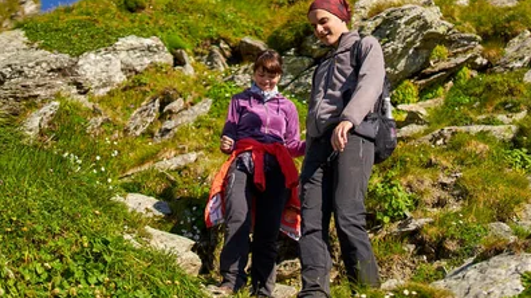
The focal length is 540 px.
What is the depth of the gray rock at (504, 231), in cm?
668.8
